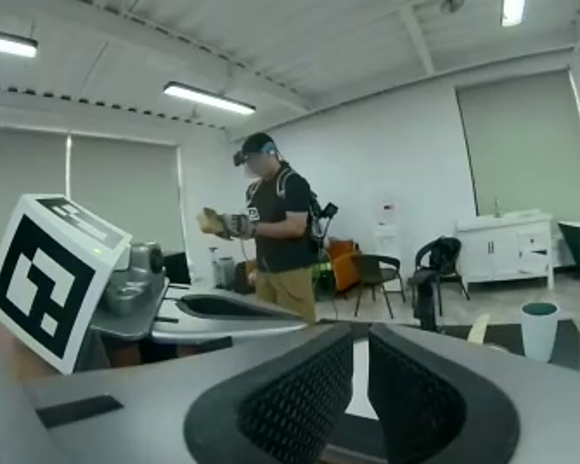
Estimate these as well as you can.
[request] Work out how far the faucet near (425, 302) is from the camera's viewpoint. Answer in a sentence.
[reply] In this image, the depth of the faucet near (425, 302) is roughly 0.634 m.
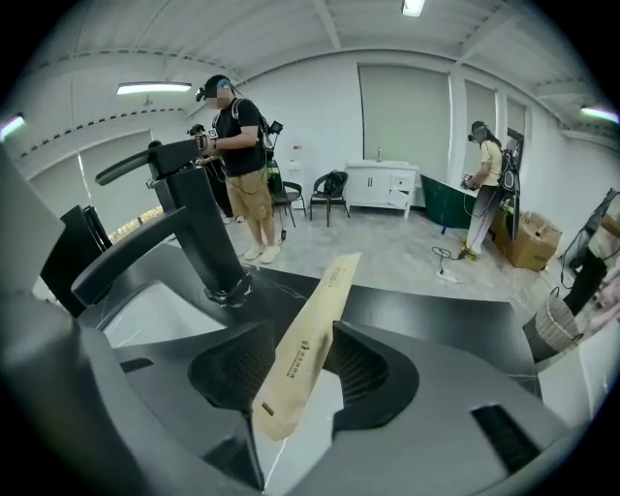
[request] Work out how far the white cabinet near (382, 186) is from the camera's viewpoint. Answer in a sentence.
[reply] In this image, the depth of the white cabinet near (382, 186) is roughly 1.891 m.
